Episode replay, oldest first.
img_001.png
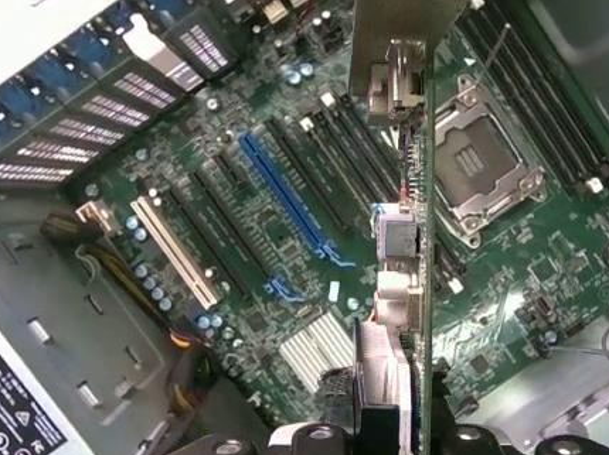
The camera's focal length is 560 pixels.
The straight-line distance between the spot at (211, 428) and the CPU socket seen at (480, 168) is 0.23 m.
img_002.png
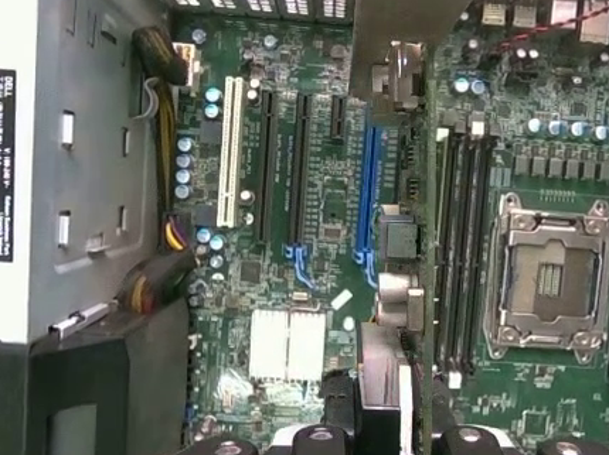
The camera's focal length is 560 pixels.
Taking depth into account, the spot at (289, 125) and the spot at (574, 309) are 0.21 m apart.
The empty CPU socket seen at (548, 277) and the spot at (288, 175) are 0.17 m apart.
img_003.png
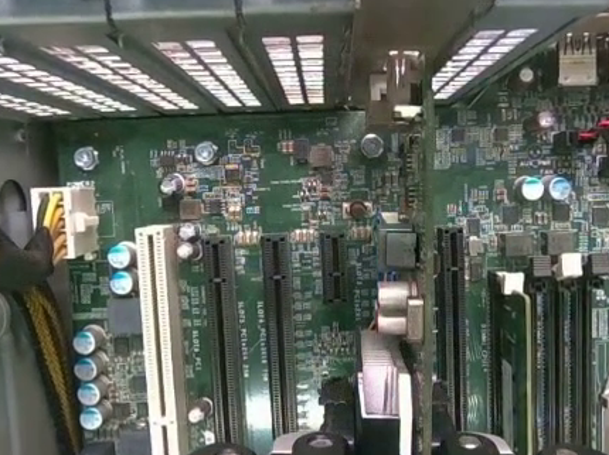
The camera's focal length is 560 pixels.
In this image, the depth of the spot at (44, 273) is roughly 0.16 m.
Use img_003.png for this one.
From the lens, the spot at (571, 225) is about 0.20 m away.
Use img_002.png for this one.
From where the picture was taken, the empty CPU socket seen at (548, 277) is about 0.33 m away.
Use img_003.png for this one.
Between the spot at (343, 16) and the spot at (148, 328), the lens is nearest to the spot at (343, 16).
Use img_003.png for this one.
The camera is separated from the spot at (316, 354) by 0.20 m.
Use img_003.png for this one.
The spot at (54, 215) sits 0.18 m from the camera.
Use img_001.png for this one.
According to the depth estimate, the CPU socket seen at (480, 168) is 0.37 m from the camera.
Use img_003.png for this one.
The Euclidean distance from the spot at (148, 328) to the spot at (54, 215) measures 0.05 m.
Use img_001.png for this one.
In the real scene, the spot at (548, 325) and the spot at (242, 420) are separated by 0.22 m, point to point.
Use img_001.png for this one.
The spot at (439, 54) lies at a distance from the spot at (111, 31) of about 0.21 m.
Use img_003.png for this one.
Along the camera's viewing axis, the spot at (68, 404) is 0.20 m out.
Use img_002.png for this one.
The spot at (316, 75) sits 0.33 m from the camera.
